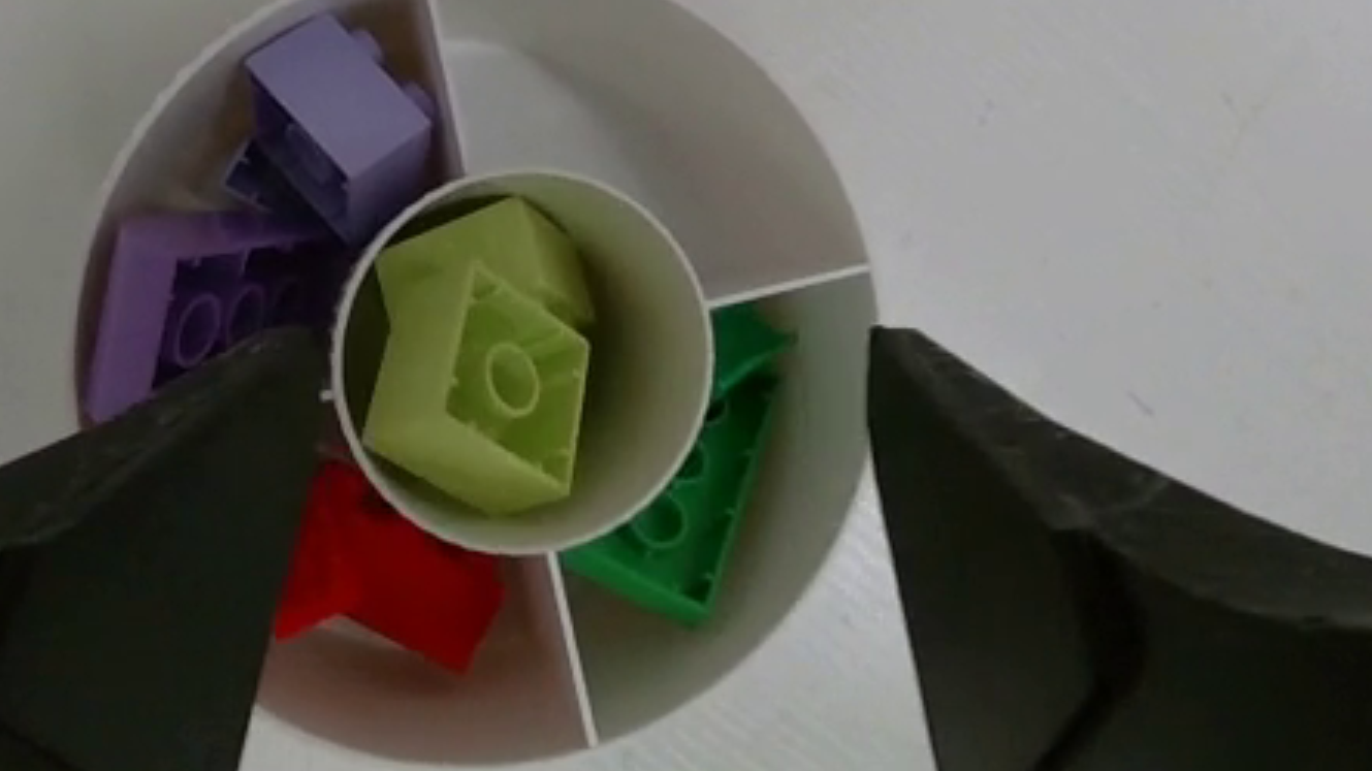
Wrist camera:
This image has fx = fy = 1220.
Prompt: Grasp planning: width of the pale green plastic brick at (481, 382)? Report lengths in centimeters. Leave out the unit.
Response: 3.5

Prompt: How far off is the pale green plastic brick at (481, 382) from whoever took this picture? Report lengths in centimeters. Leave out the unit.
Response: 20.2

